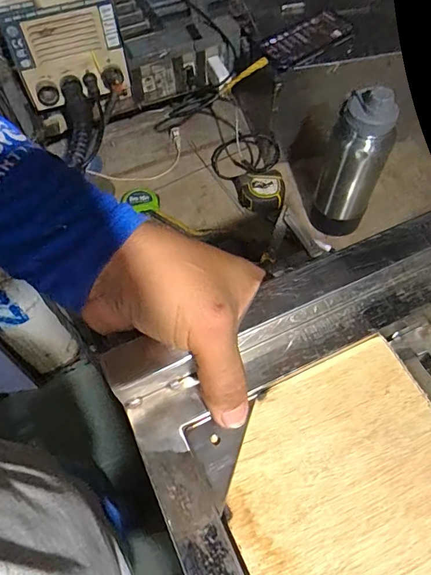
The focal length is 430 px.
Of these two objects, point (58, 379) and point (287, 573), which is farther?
point (58, 379)

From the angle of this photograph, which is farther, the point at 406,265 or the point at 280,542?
the point at 406,265

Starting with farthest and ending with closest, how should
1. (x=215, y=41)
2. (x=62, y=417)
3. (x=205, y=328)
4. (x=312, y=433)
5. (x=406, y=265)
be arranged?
(x=62, y=417)
(x=215, y=41)
(x=406, y=265)
(x=312, y=433)
(x=205, y=328)

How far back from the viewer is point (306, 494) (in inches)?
8.89

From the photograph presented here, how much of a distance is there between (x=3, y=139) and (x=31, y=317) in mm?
1090

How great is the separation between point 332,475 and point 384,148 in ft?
1.718

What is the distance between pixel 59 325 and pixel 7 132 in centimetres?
120.7

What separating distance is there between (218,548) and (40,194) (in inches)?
7.53

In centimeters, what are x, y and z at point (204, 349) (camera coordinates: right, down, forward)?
(-0.6, 3.1, 21.1)

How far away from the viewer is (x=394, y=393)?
0.821 feet

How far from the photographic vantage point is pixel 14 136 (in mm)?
219

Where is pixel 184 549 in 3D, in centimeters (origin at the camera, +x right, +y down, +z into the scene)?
(-1.5, 12.7, 20.9)

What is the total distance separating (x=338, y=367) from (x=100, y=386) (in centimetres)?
130.1

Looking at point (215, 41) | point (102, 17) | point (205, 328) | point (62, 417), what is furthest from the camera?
point (62, 417)

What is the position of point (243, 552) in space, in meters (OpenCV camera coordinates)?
(0.014, 0.132, 0.214)

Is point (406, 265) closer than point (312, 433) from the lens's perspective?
No

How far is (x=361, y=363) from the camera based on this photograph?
0.855ft

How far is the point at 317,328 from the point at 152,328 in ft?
0.350

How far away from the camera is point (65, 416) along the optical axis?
1.408 metres

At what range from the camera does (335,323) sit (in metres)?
0.267

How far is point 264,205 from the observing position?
0.778 meters

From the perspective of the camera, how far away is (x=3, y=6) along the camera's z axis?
0.553 m

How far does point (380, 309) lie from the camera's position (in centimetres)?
27.0
